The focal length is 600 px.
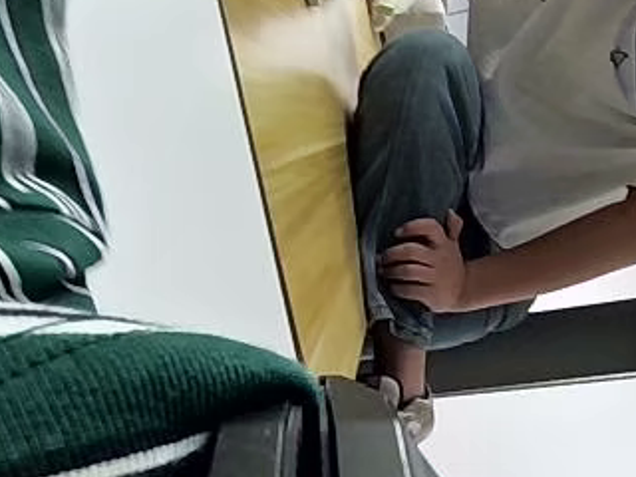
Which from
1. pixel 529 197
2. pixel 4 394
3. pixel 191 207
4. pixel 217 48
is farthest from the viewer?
pixel 529 197

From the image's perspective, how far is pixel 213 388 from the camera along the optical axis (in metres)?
0.08

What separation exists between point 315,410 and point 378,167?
28.48 inches

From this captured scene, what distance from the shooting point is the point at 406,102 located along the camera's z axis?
2.581 ft

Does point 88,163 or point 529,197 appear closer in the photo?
point 88,163

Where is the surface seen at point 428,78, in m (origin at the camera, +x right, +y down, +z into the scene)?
(0.134, -0.190, 0.788)

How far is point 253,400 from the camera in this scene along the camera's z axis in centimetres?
8.0

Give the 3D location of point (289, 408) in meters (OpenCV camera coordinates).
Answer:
(-0.004, 0.024, 0.082)

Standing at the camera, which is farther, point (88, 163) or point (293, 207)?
point (293, 207)

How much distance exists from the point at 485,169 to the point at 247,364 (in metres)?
0.89

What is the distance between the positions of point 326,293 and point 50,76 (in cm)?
38.9

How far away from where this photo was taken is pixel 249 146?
40.1 cm

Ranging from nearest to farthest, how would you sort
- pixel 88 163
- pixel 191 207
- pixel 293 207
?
1. pixel 88 163
2. pixel 191 207
3. pixel 293 207

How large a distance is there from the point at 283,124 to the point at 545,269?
0.47 metres

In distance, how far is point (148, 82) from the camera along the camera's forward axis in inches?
11.01

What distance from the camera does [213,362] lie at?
7.8 cm

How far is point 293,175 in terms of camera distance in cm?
50.7

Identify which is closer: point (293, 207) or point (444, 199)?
point (293, 207)

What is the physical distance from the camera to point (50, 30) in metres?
0.20

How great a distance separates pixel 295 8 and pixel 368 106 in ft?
0.76

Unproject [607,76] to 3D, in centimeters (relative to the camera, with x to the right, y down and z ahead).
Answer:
(36.2, -19.7, 80.9)

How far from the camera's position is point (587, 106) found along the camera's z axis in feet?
2.74

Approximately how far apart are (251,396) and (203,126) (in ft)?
0.89
